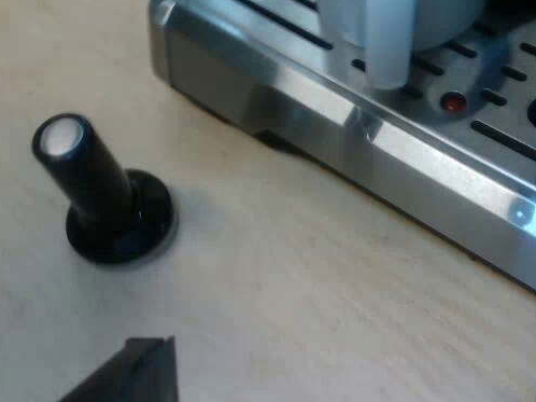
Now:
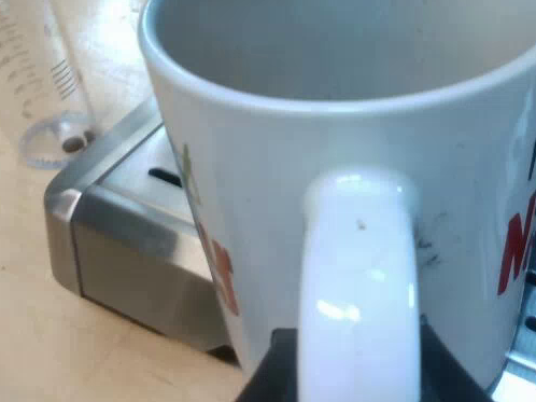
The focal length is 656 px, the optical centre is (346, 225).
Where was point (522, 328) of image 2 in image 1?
[467, 127]
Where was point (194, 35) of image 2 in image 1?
out of view
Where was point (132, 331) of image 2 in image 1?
[207, 118]
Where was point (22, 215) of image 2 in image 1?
[131, 25]
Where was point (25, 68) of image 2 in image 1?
out of view
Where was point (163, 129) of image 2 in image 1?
out of view
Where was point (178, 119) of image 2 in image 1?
out of view
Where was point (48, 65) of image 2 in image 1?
out of view
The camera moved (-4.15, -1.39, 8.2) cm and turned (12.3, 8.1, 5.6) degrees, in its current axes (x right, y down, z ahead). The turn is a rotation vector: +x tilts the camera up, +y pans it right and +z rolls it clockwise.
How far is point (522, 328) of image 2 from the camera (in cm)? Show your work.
Match in image 1: (467, 127)
Lens distortion: small
Without the rotation = (467, 127) rotated by (-12.3, -8.1, -5.6) degrees = (369, 262)
Parallax in x = 369 - 522 = -153 px
Pixels from centre = 369 - 346 = 23 px
Depth = (focal length · move right - pixels from centre · move ahead) / parallax = (656 · (-4.15) - 23 · 8.2) / (-153) = (-2722.4 - 188.6) / (-153) = -2911 / (-153) = 19.0 cm
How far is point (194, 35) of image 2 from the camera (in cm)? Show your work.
Match in image 1: out of view, so can't triangulate
Estimated depth ≈ 15.2 cm
